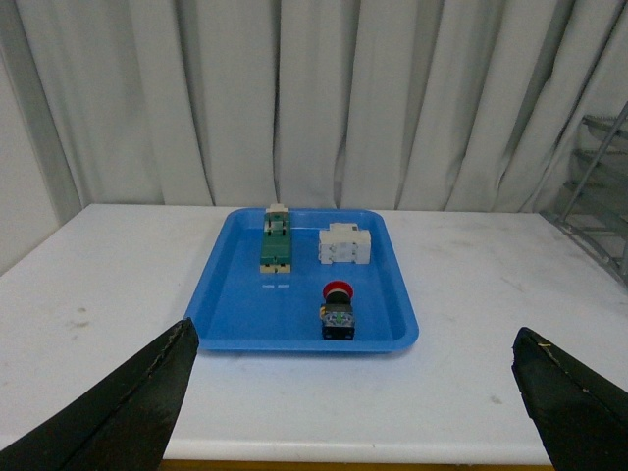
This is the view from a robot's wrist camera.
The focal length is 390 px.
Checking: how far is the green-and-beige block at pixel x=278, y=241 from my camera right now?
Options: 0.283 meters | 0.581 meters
0.581 meters
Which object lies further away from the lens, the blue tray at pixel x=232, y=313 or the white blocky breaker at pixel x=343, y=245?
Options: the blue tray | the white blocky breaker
the white blocky breaker
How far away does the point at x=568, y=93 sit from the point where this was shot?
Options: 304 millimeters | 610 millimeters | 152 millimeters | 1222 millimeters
610 millimeters
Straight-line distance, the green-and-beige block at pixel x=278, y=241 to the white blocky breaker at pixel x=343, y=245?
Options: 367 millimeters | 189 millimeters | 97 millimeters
97 millimeters
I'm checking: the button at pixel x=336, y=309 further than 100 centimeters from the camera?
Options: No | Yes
No
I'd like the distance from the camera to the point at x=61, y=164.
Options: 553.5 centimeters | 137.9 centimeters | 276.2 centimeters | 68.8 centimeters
68.8 centimeters
